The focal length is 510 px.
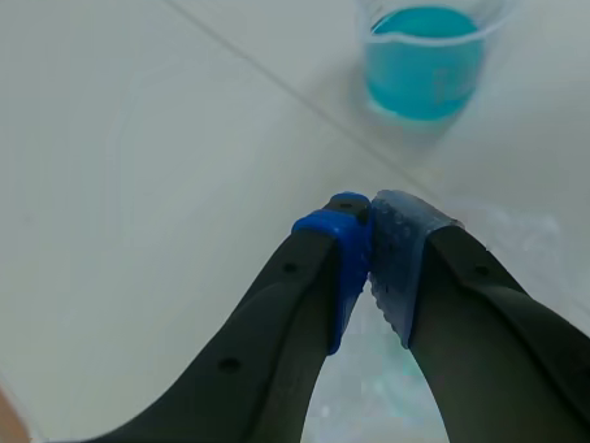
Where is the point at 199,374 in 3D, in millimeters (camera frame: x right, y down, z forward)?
(-13, 21, 70)

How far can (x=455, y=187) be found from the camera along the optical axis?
0.310 m

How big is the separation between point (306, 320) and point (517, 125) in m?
0.277

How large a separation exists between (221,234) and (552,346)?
0.271 metres

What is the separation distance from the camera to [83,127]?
377 millimetres

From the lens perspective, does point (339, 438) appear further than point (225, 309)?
No

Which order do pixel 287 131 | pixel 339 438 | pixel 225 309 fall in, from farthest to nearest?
1. pixel 287 131
2. pixel 225 309
3. pixel 339 438

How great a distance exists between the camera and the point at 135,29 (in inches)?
15.76

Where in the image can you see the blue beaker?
(428, 60)

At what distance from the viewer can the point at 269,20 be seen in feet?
1.250

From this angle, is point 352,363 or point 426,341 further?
point 352,363

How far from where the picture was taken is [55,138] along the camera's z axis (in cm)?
37.8

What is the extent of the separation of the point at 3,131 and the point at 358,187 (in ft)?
0.884

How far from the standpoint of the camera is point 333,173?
328 millimetres

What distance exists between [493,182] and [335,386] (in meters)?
0.153

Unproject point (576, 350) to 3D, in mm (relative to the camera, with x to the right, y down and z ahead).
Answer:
(40, 18, 70)

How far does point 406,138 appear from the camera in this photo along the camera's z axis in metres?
0.327

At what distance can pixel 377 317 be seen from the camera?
29.2cm
